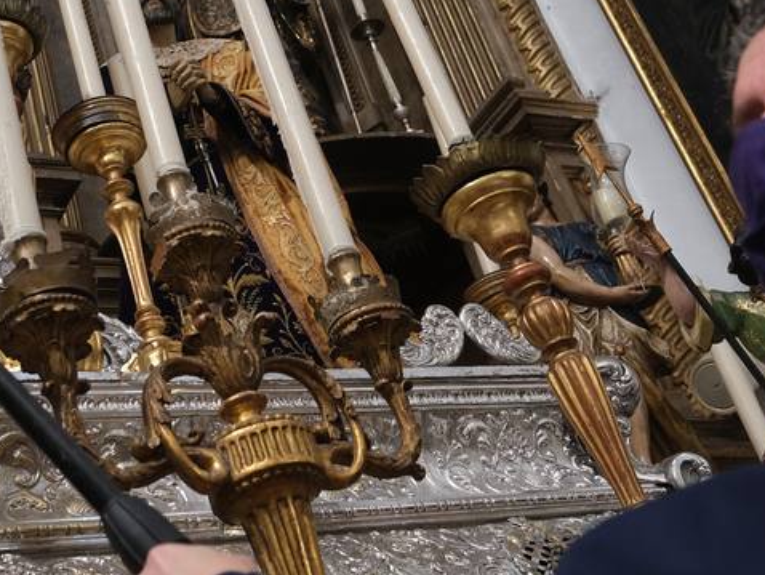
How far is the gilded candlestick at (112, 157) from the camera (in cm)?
190.9
